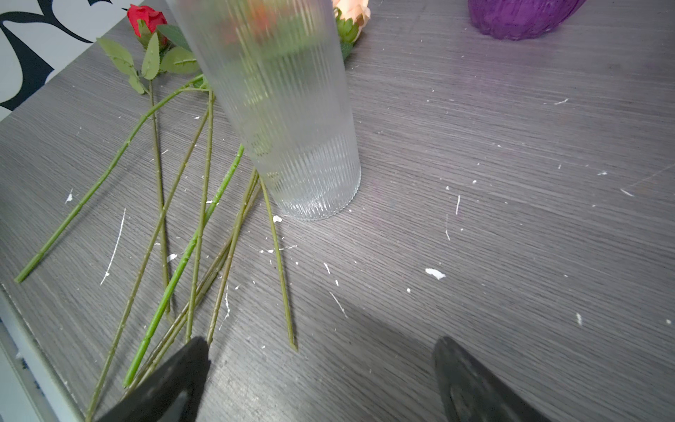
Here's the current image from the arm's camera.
Input: Holding the purple-blue vase still, which way must the gripper be shifted, left or right as the camera sees it, to end up at the purple-blue vase?
A: right B: left
Output: A: right
Input: In the camera's view, shifting the gripper which way, right or left, would widen the sideways gap to the purple-blue vase?
A: right B: left
Output: B: left
